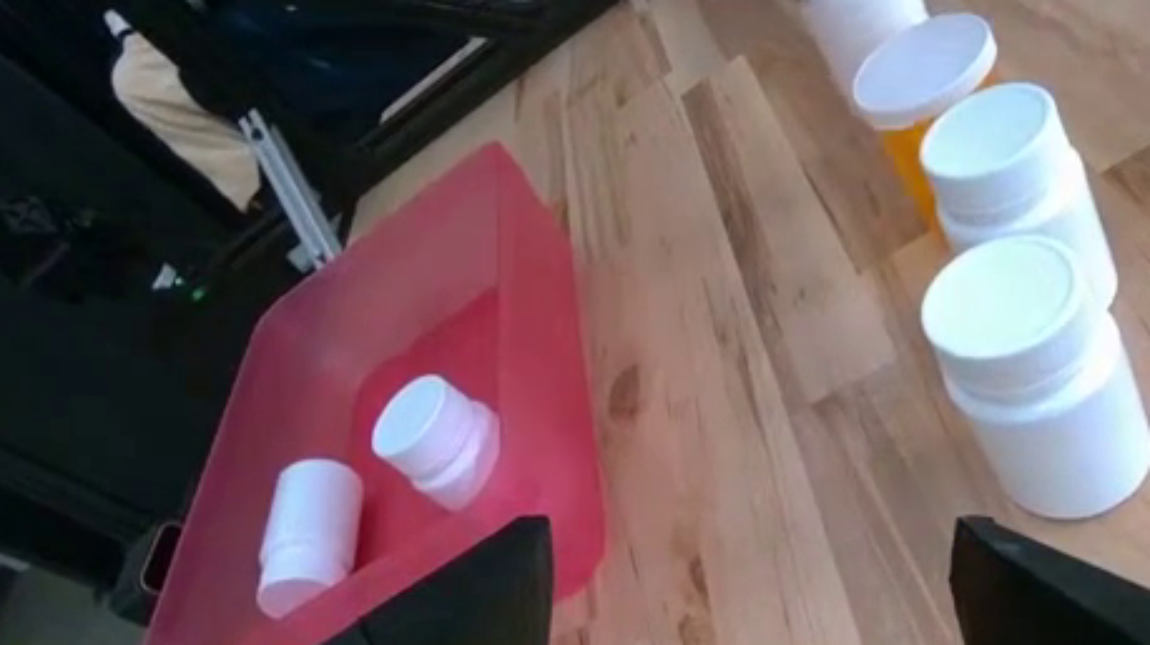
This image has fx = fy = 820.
whats closer to the camera the pill bottle at (932, 63) or the small white bottle at (1020, 332)
Answer: the small white bottle
gripper aperture needed for the small white bottle at (1020, 332)?
Answer: around 4cm
What is the distance between the small white bottle at (1020, 332) and the pill bottle at (932, 63), measured point to point?
Answer: around 12cm
